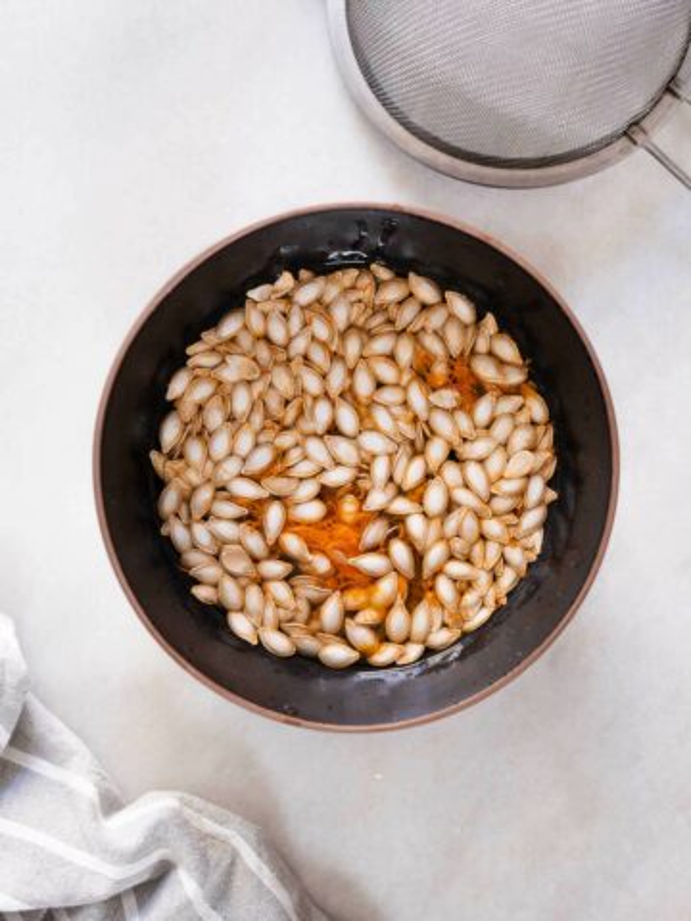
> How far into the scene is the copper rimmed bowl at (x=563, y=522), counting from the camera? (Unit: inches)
about 23.9in
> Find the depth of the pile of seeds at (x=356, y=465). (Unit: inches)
about 24.1in
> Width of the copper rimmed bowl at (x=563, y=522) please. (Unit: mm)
about 195mm
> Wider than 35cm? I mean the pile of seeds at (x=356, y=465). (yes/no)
no
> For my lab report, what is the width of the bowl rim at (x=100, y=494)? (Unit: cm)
about 18.7cm
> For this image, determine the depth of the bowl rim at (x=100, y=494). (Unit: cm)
about 56.6cm
